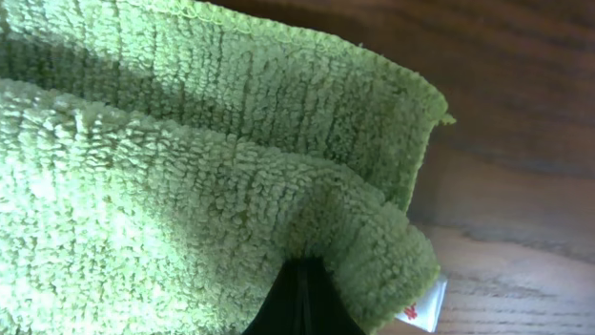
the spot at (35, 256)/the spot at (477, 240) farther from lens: spot at (477, 240)
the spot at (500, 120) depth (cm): 9
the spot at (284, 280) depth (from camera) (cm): 8
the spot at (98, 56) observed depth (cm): 7
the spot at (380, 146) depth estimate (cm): 8
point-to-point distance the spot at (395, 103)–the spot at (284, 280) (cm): 5
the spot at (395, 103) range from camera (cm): 8
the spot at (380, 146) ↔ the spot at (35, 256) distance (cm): 9
